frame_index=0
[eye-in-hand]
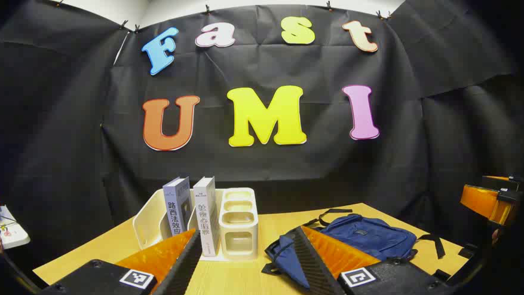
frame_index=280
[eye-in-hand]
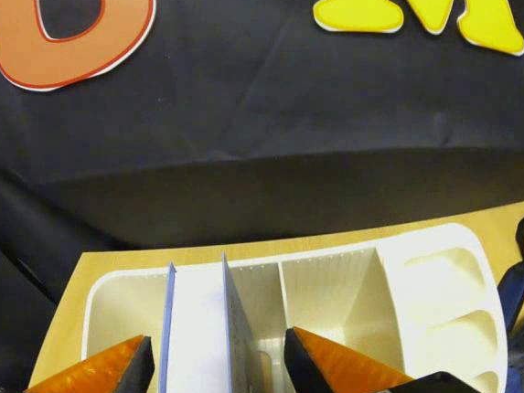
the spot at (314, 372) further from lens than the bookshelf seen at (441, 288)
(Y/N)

N

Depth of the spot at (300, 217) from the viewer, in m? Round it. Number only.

0.44

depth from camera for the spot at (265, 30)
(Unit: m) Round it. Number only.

0.28

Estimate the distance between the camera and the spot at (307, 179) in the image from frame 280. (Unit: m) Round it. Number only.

0.40

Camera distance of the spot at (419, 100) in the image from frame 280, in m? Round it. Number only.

0.33

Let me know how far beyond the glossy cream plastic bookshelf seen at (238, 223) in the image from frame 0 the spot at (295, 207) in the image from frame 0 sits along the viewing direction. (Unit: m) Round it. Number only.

0.36

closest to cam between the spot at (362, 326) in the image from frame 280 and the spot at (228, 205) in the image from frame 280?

spot at (362, 326) in the image from frame 280

